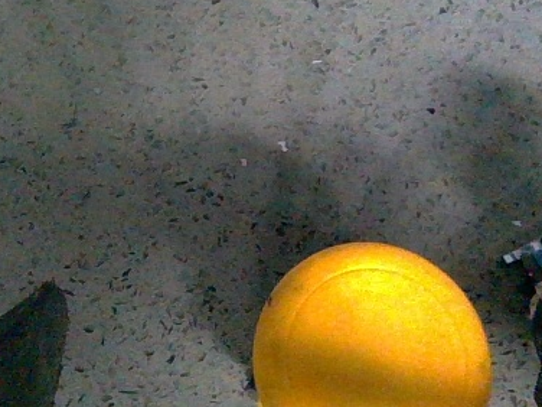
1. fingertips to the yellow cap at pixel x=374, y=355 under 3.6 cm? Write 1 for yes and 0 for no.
1
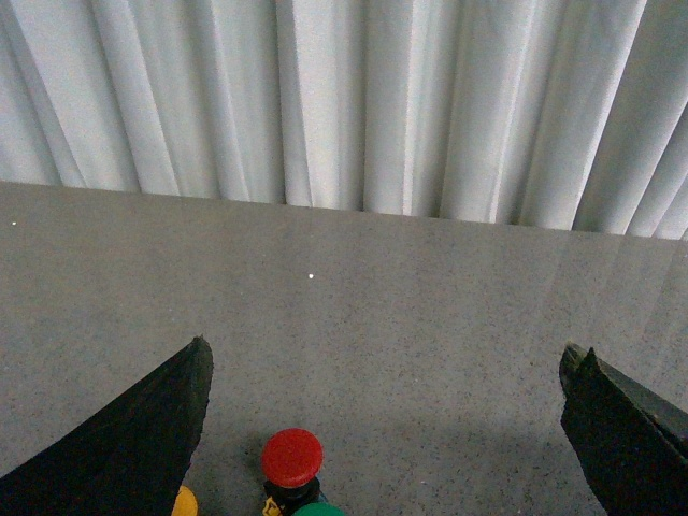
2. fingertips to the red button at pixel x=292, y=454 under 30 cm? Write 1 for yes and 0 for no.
1
